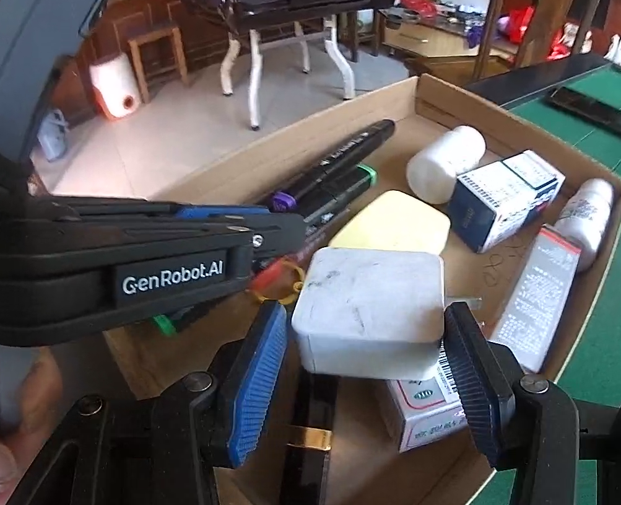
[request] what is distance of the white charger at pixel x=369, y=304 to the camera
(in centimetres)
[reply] 11.9
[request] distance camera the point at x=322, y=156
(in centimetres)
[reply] 27.4
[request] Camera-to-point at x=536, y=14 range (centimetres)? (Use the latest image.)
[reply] 69.4
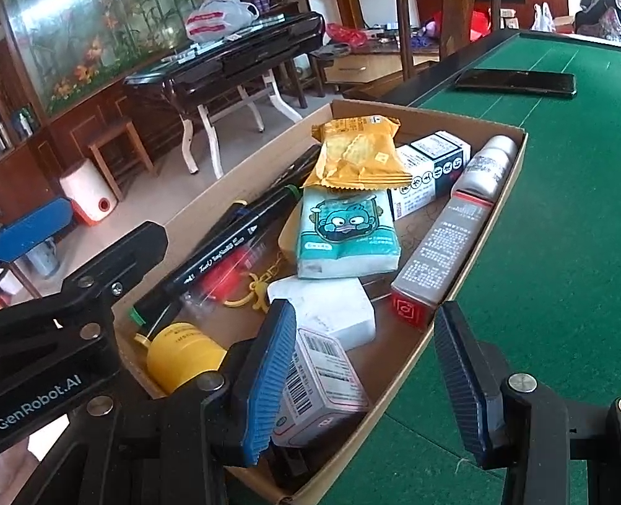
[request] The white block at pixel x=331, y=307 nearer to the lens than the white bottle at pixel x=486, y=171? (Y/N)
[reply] Y
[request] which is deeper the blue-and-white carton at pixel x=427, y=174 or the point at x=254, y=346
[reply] blue-and-white carton at pixel x=427, y=174
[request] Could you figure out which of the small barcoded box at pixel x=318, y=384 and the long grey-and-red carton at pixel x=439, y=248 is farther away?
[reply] long grey-and-red carton
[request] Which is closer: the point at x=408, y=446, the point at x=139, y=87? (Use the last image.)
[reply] point at x=408, y=446
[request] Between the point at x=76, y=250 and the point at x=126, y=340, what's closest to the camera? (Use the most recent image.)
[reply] point at x=126, y=340
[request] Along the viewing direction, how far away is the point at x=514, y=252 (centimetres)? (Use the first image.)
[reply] 20.8
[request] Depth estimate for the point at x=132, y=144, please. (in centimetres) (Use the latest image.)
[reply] 245.5
